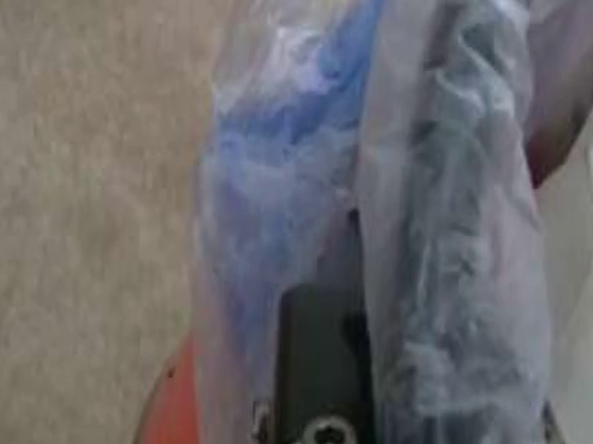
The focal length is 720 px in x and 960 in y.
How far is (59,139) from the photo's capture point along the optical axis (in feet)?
1.884

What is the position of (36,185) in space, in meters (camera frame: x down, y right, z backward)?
(-0.021, -0.197, -0.551)

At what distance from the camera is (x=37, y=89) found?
1.938ft

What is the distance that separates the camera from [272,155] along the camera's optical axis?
149 millimetres

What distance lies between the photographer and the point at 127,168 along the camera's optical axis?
583mm

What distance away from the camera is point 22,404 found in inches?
18.74

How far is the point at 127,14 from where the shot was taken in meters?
0.651

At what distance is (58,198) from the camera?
55.0cm

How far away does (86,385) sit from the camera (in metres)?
0.495

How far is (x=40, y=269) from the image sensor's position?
0.522 metres
